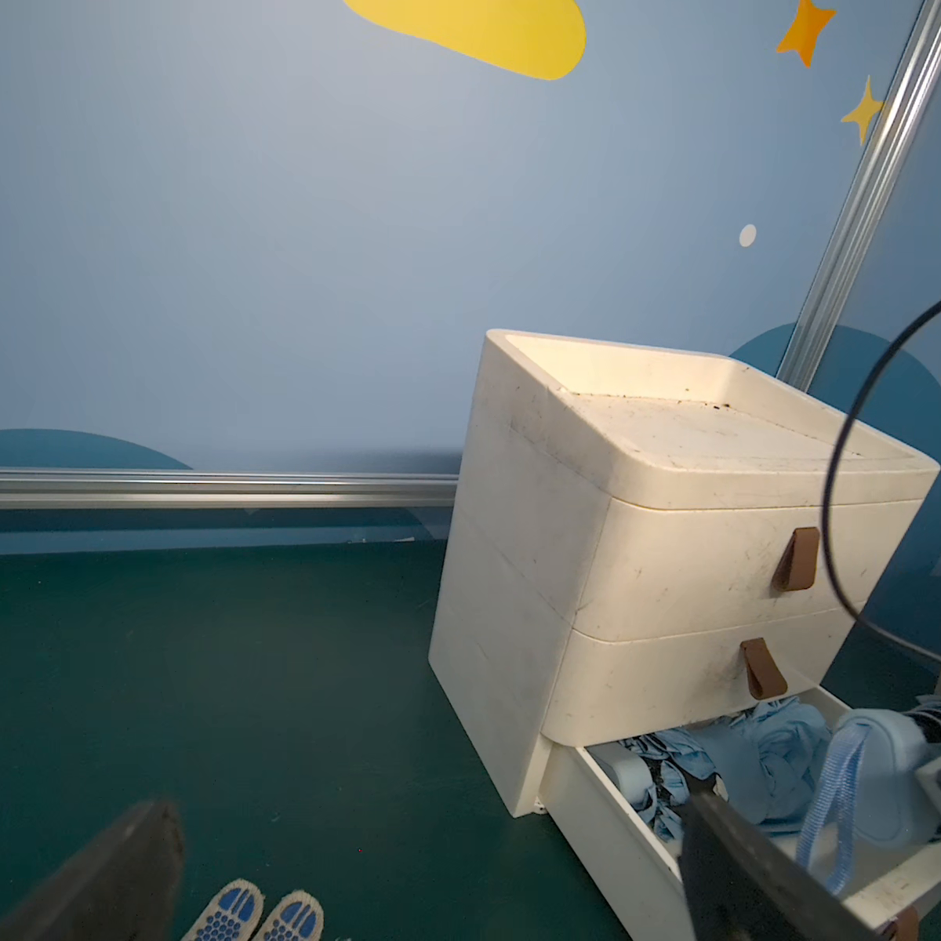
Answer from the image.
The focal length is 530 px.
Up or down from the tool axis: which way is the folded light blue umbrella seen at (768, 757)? down
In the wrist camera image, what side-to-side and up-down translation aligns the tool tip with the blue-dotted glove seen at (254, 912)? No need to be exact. left 92 mm, then down 216 mm
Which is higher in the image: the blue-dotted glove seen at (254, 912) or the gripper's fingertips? the gripper's fingertips
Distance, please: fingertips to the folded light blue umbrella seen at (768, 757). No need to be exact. 358 mm
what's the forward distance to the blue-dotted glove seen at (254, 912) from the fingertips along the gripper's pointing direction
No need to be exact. 98 mm
